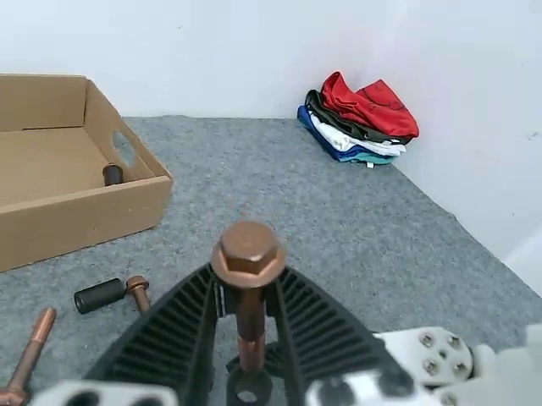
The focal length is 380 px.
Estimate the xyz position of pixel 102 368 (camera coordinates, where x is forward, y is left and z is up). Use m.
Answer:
(0.076, 0.032, -0.034)

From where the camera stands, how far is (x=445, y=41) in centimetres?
63.7

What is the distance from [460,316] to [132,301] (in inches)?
15.40

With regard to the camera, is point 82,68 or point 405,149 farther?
point 405,149

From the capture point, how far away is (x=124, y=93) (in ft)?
1.606

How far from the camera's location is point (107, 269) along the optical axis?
0.917 feet

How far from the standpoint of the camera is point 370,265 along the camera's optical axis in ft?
1.450

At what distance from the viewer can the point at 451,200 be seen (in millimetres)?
659

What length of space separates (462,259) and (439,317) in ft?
0.460

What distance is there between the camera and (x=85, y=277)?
0.878ft

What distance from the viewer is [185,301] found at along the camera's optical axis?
105 millimetres

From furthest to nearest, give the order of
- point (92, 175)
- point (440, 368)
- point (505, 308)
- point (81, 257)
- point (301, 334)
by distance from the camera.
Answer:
1. point (505, 308)
2. point (92, 175)
3. point (81, 257)
4. point (440, 368)
5. point (301, 334)

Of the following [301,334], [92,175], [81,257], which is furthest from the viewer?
[92,175]

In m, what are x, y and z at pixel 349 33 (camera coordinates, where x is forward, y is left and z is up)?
(0.650, -0.145, 0.279)

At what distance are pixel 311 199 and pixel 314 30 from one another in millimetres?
306

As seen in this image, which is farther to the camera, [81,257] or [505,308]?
[505,308]

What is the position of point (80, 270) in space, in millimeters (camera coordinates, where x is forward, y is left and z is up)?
(269, 127, -50)

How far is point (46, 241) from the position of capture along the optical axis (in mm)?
268

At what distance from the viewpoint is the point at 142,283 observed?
0.282 meters

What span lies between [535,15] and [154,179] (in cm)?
58.0

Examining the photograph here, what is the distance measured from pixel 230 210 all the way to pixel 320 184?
0.497 ft

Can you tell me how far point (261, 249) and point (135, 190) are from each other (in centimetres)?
22.0
